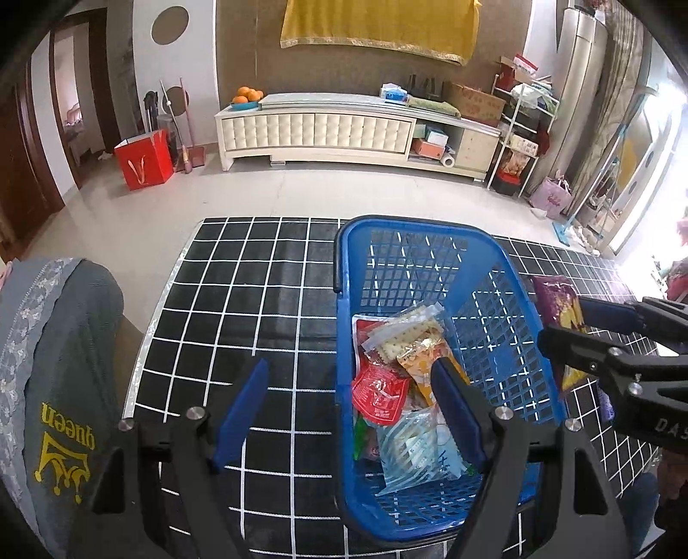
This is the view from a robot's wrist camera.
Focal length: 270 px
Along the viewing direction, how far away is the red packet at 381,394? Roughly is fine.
approx. 236 millimeters
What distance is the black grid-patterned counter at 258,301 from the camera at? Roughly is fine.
approx. 338 millimeters
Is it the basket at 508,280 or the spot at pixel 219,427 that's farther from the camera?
the basket at 508,280
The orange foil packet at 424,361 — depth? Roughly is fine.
approx. 269 millimeters
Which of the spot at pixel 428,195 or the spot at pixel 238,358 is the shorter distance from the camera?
the spot at pixel 238,358
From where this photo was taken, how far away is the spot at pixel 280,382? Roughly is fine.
approx. 274 millimeters
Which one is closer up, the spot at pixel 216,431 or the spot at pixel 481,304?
the spot at pixel 216,431
